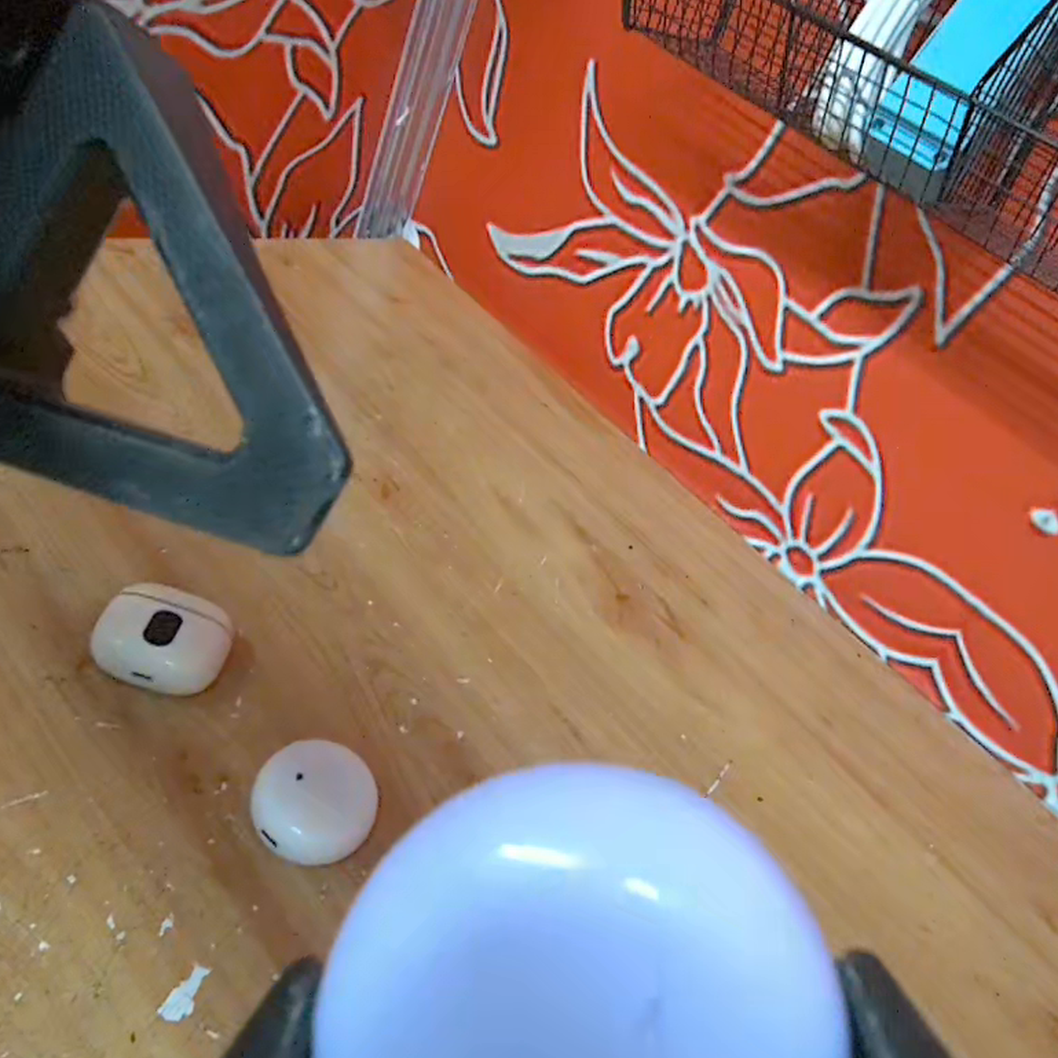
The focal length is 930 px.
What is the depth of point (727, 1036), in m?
0.08
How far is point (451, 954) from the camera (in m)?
0.08
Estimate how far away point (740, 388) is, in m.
0.72
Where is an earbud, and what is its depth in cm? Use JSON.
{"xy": [167, 634], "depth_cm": 39.3}
